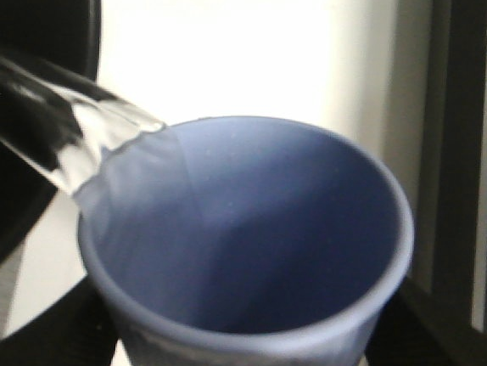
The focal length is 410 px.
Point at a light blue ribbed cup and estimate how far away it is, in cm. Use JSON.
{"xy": [273, 293], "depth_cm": 15.0}
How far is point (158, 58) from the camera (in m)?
0.363
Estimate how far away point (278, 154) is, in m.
0.128
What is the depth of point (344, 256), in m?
0.121
